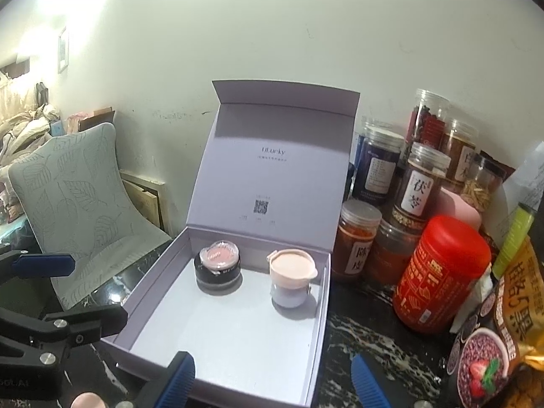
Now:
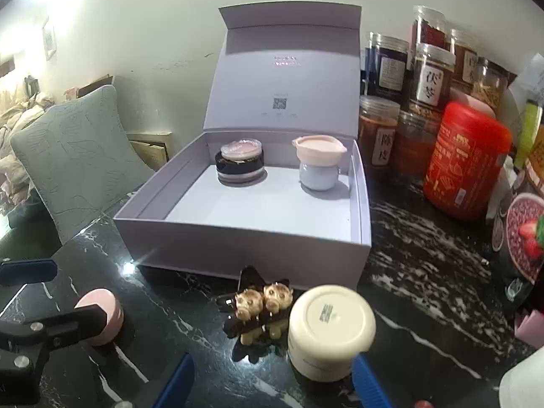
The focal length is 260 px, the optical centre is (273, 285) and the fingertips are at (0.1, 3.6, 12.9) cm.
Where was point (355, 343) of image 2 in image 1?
out of view
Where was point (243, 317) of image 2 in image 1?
out of view
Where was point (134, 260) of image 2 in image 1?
[120, 367]
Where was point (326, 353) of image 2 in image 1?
out of view
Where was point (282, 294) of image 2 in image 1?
out of view
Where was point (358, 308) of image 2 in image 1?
out of view
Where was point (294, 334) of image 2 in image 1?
out of view
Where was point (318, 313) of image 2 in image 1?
out of view
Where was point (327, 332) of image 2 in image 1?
out of view
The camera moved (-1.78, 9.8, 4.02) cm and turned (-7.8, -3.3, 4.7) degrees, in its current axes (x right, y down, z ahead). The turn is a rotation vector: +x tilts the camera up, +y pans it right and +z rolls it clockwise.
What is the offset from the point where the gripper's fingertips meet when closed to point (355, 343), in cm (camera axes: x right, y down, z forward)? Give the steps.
In image 1: out of view, so can't triangulate
Estimated depth ≈ 13.6 cm
Right of the camera ≈ 4.6 cm
Down from the camera ≈ 3.2 cm
Offset = (right, down, depth) - fingertips = (4.6, 3.2, 13.6) - (0.1, 3.6, 12.9) = (4.5, -0.4, 0.7) cm
Between the fingers? maybe
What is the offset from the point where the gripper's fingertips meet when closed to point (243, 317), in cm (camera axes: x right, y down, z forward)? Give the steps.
In image 1: out of view, so can't triangulate
Estimated depth ≈ 16.2 cm
Right of the camera = (x - centre x) * depth / focal length = (243 - 273) * 16.2 / 260 = -1.9 cm
Down from the camera = (y - centre y) * depth / focal length = (317 - 285) * 16.2 / 260 = 2.0 cm
Offset = (right, down, depth) - fingertips = (-1.9, 2.0, 16.2) - (0.1, 3.6, 12.9) = (-2.0, -1.6, 3.3) cm
Between the fingers? no
